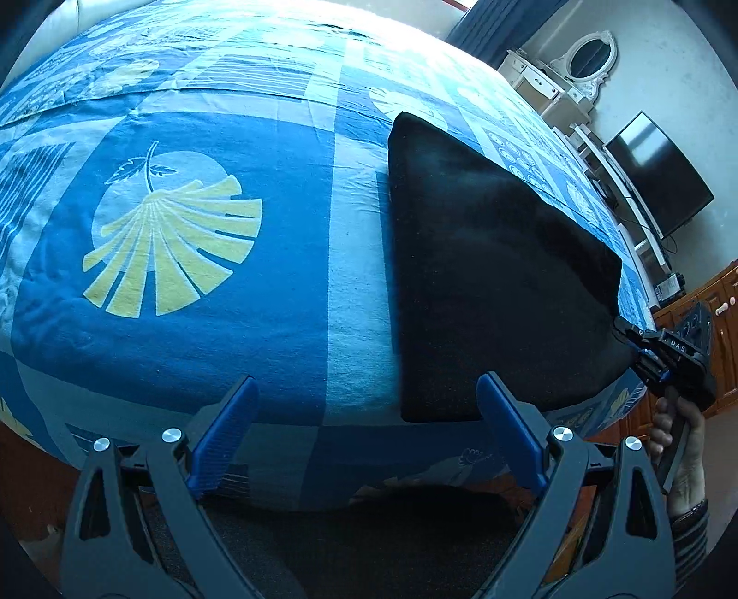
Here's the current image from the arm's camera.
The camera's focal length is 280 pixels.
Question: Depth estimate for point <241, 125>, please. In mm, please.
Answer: 194 mm

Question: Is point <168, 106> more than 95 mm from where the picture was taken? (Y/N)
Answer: Y

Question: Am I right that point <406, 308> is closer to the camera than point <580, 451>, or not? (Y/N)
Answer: N

